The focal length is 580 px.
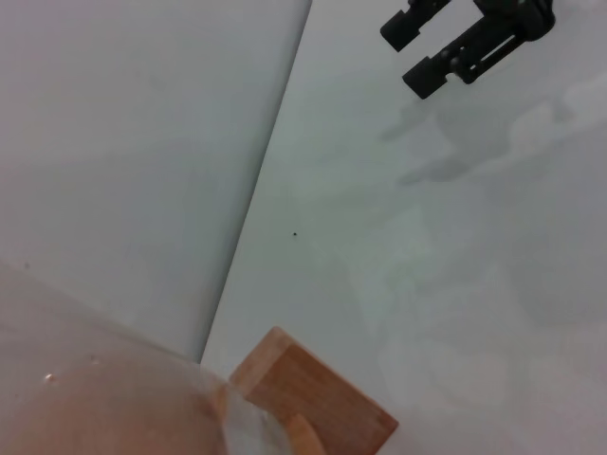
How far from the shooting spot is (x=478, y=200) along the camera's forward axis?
36.4cm

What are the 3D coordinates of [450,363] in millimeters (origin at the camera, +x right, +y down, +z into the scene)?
(84, 74, 320)

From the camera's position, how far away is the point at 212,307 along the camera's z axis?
447mm

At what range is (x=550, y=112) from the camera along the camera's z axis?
371 millimetres

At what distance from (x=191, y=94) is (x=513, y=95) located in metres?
0.235

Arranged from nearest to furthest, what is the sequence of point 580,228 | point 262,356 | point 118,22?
point 262,356 → point 580,228 → point 118,22

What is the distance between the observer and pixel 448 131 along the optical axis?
15.88 inches

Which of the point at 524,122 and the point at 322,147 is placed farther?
the point at 322,147

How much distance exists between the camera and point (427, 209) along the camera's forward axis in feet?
1.243

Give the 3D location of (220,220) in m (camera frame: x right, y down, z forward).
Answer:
(-0.062, -0.008, 0.465)

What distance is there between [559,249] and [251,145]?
0.270 m

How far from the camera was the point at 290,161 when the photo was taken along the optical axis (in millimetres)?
468

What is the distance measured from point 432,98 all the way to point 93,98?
23.7 cm

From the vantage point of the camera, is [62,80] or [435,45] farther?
[435,45]

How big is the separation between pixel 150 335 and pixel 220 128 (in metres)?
0.176

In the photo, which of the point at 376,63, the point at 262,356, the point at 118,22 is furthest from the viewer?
the point at 376,63

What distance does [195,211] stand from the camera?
0.444 meters

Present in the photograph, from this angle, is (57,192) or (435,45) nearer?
(57,192)

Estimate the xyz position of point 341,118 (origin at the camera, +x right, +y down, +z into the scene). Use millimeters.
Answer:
(35, -89, 462)

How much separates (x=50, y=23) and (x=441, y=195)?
0.874 ft

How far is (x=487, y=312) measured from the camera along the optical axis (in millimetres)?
325

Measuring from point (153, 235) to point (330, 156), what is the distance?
146 mm

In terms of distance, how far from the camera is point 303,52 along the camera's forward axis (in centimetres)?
53.5
